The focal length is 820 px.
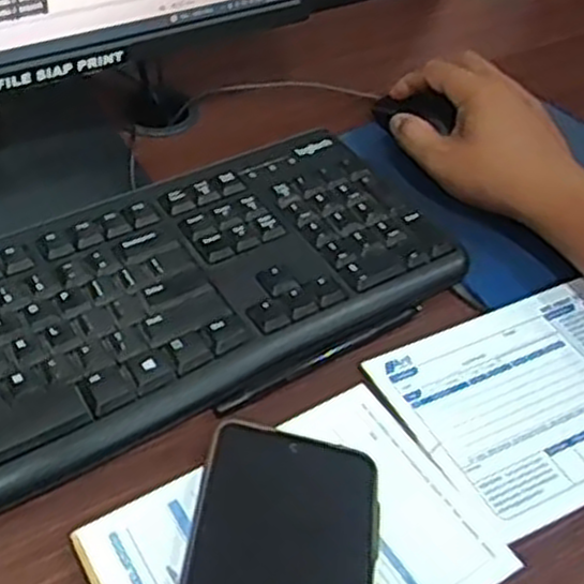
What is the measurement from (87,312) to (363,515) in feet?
0.557

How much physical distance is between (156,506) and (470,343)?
0.660 ft

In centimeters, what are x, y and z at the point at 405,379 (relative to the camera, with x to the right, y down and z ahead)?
(5.8, 4.3, 47.1)

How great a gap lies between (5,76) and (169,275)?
16.2 centimetres

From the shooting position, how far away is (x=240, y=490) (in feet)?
1.289

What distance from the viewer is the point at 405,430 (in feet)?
1.465

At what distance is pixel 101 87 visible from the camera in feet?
1.919

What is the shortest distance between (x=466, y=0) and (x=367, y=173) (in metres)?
0.358

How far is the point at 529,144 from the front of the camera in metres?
0.533

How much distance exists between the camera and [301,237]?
0.510m

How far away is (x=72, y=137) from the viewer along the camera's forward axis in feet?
1.870

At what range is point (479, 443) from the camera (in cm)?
45.2

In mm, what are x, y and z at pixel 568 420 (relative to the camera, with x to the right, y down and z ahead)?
(138, 61, 472)

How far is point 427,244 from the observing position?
0.519 meters

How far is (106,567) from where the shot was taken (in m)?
0.373

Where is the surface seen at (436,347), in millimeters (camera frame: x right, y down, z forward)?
(77, 27, 489)
